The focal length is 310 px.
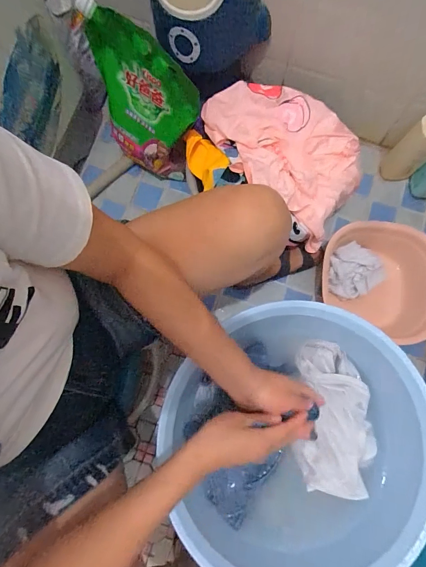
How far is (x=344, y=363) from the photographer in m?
0.532

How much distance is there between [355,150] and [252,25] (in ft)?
1.174

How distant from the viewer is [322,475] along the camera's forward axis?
0.474 m

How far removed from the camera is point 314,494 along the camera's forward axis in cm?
52.2

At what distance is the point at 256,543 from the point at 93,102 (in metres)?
1.065

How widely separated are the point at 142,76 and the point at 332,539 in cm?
87.9

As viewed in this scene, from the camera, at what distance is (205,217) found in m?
0.378

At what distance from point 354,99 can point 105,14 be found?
0.598 m

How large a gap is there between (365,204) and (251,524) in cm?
77.9

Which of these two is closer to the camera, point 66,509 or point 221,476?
point 66,509

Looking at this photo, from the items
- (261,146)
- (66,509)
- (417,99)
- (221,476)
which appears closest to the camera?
(66,509)

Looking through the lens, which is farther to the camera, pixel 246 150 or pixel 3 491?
pixel 246 150

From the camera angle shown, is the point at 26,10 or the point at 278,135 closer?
the point at 26,10

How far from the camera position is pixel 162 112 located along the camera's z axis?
26.47 inches

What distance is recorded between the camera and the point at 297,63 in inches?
29.82

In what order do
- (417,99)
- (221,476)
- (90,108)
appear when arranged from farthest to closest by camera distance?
(90,108)
(417,99)
(221,476)

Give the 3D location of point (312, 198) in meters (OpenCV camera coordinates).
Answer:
(0.219, -0.187, 0.687)

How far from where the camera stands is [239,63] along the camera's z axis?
841mm

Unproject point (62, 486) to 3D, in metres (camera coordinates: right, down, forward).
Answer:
(-0.188, 0.254, 0.393)

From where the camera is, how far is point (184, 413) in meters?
0.463

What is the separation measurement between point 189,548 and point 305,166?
0.716m

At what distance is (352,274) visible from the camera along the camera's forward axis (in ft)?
2.469

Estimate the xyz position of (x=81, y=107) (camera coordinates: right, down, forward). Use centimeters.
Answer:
(-36.7, -49.4, 90.0)
